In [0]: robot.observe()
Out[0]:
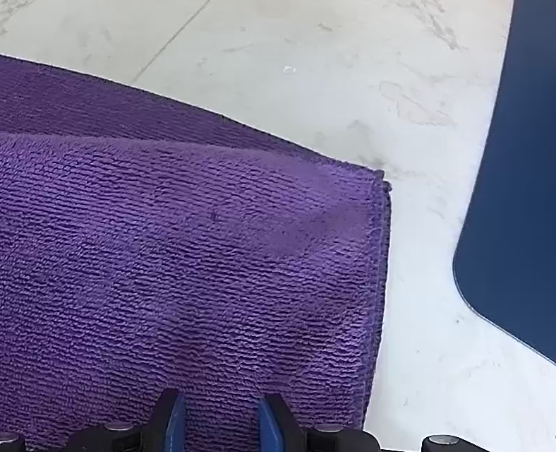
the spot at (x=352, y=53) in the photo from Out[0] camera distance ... 25.3 cm
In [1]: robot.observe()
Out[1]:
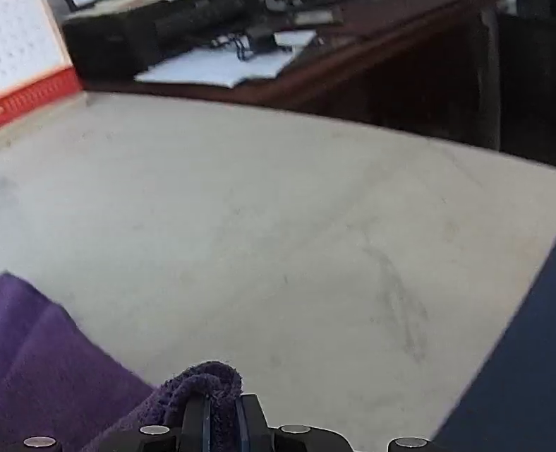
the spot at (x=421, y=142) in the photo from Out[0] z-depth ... 23.5 cm
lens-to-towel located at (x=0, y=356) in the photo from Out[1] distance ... 29.8 cm
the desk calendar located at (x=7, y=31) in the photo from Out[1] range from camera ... 68.7 cm
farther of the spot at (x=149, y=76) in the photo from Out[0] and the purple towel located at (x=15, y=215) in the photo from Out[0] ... The spot at (x=149, y=76) in the photo from Out[0]
